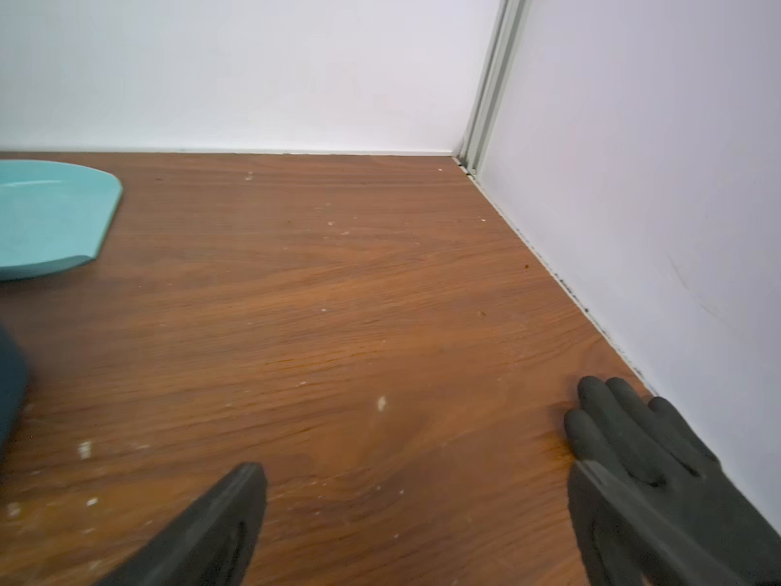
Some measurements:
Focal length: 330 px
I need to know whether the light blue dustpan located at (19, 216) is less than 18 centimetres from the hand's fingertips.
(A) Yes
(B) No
B
